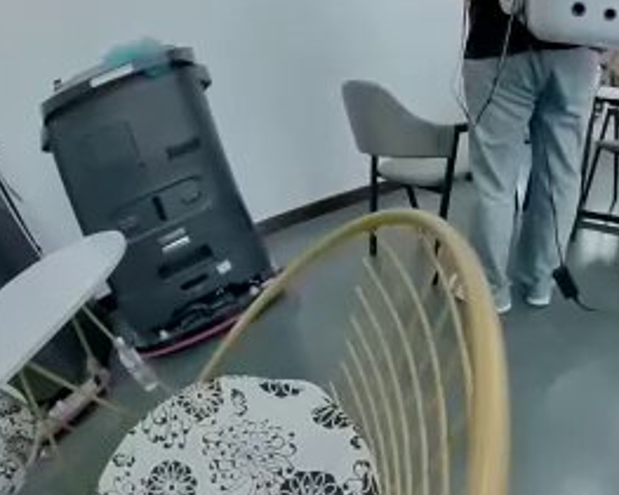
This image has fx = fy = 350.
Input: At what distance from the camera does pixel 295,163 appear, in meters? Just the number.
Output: 2.46
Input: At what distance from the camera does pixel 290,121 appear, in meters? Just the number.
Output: 2.35
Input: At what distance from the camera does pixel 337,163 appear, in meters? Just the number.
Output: 2.50
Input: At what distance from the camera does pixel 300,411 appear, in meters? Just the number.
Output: 0.40
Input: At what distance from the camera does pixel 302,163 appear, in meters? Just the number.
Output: 2.46
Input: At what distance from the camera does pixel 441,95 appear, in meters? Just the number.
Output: 2.39
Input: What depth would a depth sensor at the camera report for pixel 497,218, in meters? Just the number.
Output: 1.07
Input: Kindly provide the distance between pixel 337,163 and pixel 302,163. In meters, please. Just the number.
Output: 0.23
